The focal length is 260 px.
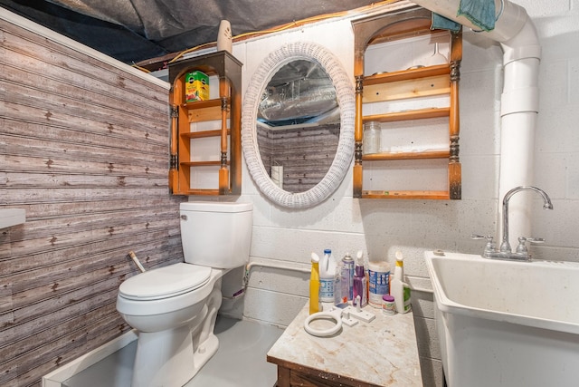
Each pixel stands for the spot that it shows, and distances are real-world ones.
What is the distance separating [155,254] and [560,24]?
2462 mm

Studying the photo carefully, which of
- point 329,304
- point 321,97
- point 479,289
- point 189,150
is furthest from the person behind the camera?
point 189,150

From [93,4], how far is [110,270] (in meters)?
1.49

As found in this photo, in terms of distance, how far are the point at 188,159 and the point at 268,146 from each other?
0.66m

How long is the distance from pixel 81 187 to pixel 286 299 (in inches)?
51.9

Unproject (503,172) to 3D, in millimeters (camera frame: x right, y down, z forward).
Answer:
(932, -91, 1144)

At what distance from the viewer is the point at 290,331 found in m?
1.10

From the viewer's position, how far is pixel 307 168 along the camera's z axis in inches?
62.7

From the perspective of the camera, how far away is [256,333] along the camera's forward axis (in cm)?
167

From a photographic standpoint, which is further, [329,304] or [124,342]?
[124,342]

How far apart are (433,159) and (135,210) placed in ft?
5.71

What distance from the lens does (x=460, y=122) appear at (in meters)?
1.24

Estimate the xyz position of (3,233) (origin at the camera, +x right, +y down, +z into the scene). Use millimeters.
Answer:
(-1203, 167, 1104)

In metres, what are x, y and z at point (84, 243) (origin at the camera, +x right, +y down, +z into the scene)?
(-1.08, 0.26, 1.39)

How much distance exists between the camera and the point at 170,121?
1.88 meters

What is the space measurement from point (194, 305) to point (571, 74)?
1.98 metres

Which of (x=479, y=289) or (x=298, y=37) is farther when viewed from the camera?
(x=298, y=37)

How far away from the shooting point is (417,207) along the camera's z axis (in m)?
1.36

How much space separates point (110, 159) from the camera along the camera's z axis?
1506mm

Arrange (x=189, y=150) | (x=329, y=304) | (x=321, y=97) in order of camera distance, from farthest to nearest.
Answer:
(x=189, y=150)
(x=321, y=97)
(x=329, y=304)

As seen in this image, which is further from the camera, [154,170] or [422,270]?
[154,170]

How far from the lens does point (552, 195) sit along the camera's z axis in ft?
3.78

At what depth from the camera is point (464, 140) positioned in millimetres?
1278
